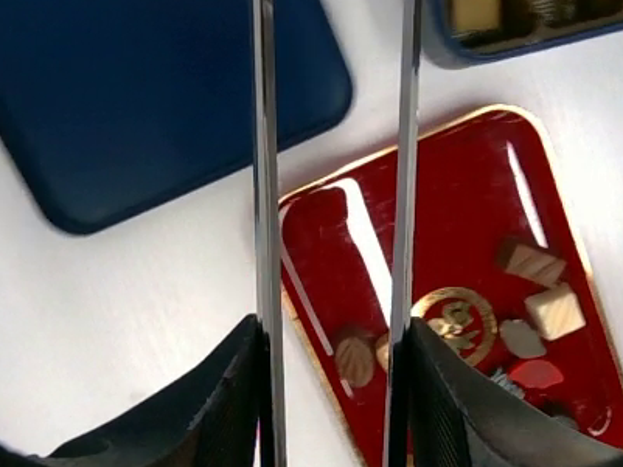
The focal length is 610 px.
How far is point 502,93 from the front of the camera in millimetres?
340

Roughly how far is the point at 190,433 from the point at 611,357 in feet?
1.158

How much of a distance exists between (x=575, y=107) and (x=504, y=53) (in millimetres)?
86

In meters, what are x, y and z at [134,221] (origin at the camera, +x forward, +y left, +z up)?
(0.350, 0.099, 0.007)

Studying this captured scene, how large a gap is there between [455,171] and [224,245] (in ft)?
0.456

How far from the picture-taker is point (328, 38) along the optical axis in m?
0.332

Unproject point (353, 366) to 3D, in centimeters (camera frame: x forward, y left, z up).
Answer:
(35.2, -2.5, -7.8)

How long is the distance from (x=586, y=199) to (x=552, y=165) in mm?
39

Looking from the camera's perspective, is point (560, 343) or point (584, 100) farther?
point (560, 343)

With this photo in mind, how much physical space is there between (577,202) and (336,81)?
15.8 cm

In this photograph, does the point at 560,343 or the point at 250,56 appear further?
the point at 560,343

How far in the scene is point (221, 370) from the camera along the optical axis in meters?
0.108

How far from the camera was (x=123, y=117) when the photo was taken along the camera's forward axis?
1.113ft

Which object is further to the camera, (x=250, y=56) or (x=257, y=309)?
(x=257, y=309)

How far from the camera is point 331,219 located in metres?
0.349

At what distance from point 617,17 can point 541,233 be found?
0.406 feet

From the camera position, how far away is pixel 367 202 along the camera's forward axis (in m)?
0.348

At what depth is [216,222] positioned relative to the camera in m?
0.351

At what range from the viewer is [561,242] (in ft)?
1.148

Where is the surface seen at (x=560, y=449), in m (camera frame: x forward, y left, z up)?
(0.070, -0.030, -0.026)

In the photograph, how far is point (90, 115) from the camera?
13.35 inches
